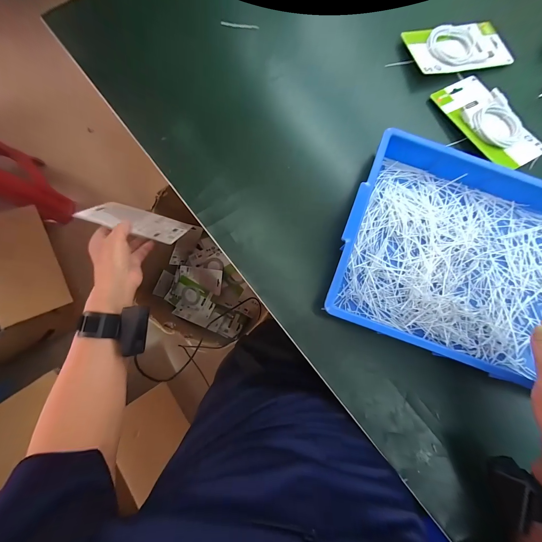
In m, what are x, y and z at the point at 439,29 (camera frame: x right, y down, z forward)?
(0.277, -0.397, 0.397)

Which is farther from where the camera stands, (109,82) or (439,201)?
(109,82)

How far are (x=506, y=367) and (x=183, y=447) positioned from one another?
0.448m

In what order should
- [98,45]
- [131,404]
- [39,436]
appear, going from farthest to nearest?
[131,404]
[98,45]
[39,436]

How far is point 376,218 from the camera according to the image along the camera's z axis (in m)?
0.366

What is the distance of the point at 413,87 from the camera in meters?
0.416

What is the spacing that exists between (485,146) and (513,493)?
0.465 metres

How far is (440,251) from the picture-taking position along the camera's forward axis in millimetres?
353

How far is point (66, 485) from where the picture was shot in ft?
0.705

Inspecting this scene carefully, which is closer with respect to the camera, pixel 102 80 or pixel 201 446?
pixel 201 446

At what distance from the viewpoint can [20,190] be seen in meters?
0.959

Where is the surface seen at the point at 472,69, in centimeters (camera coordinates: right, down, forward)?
(33.3, -33.3, 40.1)

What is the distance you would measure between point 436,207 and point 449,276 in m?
0.107

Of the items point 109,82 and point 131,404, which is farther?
point 131,404

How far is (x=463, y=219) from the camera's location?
0.365 m

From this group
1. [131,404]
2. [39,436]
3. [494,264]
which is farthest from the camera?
[131,404]

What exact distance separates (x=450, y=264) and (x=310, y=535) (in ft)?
1.171

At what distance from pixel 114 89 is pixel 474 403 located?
883mm

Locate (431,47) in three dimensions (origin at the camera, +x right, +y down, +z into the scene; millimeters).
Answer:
(261, -364, 394)

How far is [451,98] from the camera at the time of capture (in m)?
0.397

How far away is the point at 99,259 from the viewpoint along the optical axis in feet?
1.189

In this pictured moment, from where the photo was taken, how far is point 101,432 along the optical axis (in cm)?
31.9

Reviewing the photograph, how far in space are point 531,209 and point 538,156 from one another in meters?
0.094
